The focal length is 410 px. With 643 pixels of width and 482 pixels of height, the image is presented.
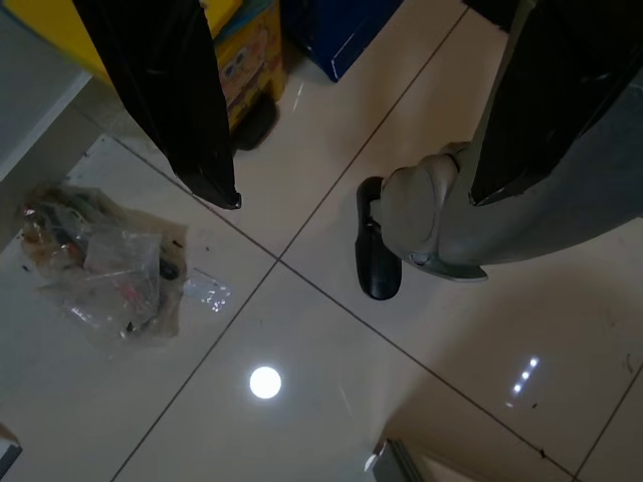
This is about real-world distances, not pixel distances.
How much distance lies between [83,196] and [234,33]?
1.053 feet

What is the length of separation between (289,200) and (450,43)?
1.180 ft

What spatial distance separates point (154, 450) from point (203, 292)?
9.60 inches

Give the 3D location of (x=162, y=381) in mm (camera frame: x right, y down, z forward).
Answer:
(-233, 211, 592)

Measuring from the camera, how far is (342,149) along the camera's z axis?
64.2 centimetres

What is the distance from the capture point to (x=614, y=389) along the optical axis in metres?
0.634

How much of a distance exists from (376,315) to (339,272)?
0.289 feet

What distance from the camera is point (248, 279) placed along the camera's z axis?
0.613 meters

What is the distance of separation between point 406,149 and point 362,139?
0.072 m

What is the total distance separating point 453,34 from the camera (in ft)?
2.128

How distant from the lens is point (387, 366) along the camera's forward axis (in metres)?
0.621

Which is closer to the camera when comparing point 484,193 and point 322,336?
point 484,193

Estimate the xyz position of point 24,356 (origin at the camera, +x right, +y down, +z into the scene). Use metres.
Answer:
(-0.418, 0.170, 0.571)

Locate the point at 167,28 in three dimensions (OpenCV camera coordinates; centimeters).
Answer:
(-2.6, -3.4, 6.7)

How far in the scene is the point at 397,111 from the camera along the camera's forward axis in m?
0.645

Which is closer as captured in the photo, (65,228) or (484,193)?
(484,193)

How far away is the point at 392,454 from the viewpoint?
1.812 feet

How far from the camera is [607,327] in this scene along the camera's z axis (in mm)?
638

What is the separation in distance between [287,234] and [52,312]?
13.63 inches

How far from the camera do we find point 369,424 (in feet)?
2.019
